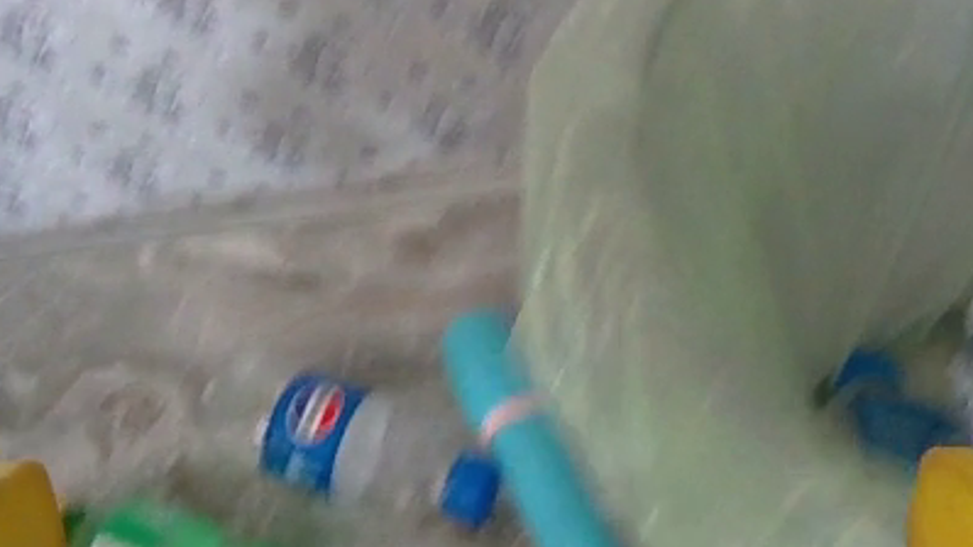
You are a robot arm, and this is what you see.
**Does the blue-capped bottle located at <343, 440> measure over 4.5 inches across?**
No

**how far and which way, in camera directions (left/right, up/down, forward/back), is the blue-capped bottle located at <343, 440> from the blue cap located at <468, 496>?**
Left 2.4 inches; up 0.9 inches; forward 0.5 inches

